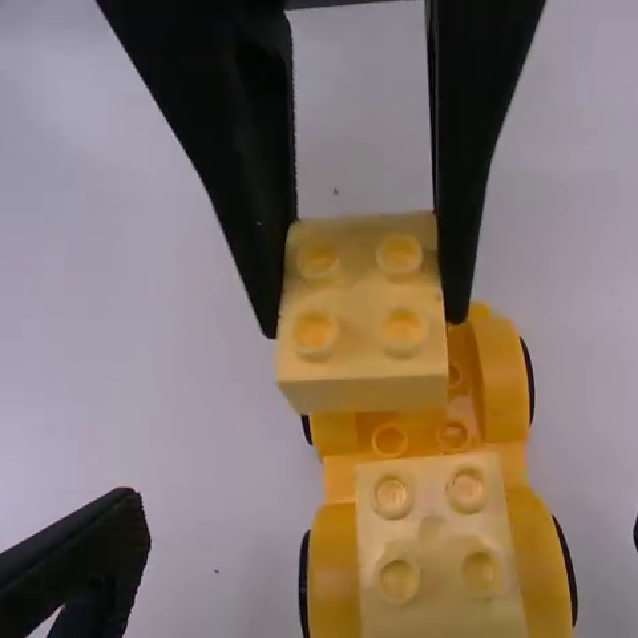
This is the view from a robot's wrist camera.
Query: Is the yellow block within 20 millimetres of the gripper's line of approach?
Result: No
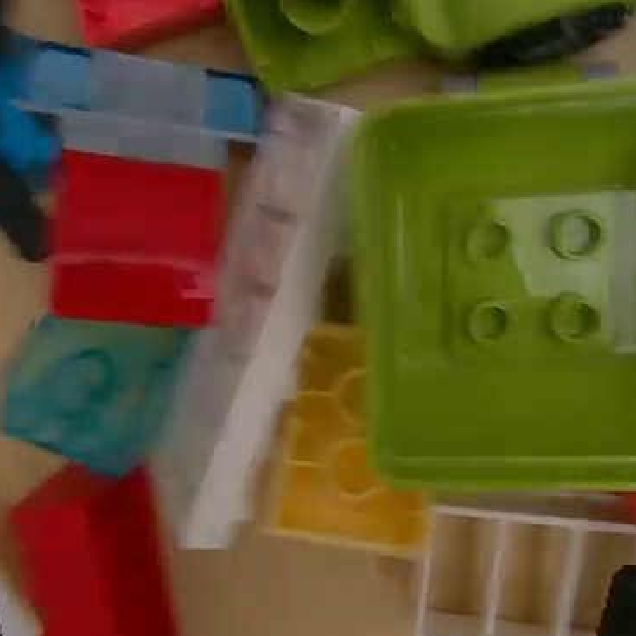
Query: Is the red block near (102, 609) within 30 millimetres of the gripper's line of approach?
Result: No
